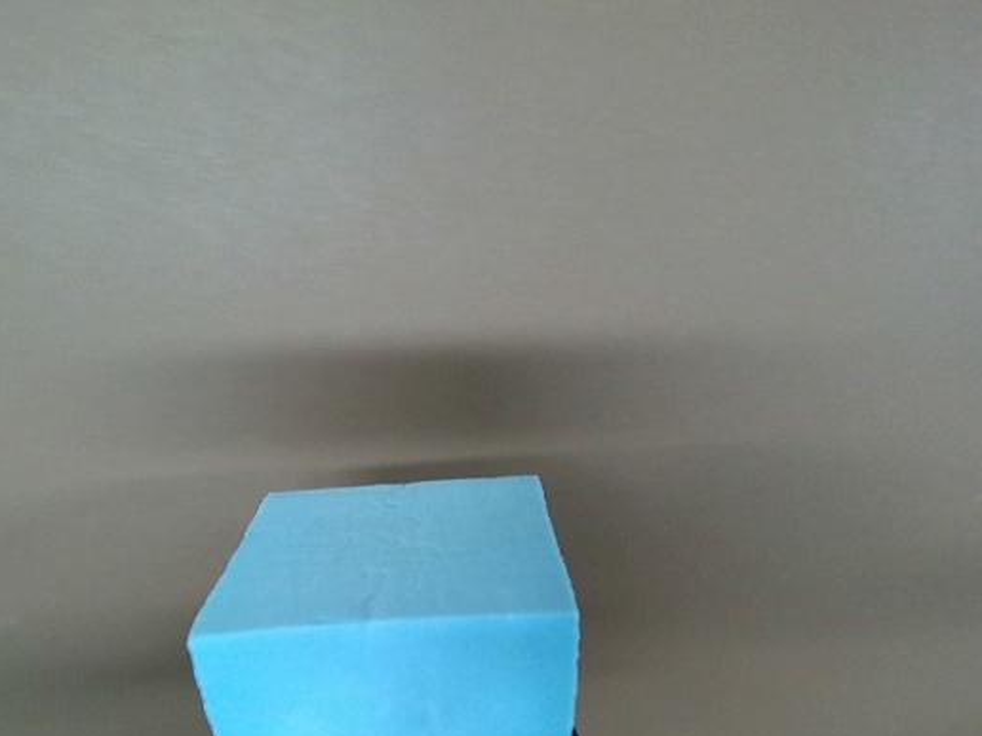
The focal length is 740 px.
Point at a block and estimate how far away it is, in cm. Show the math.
Location: (385, 632)
Endpoints: (206, 707), (575, 681)
Size in the image = √((575 − 206)² + (707 − 681)²) = 370 px
Physical size ≈ 6.2 cm
Distance = focal length × physical size / size in the image = 740 × 6.2 / 370 = 12.4 cm
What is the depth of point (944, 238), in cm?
24.2
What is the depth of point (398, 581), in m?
0.13
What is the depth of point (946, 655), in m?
0.29
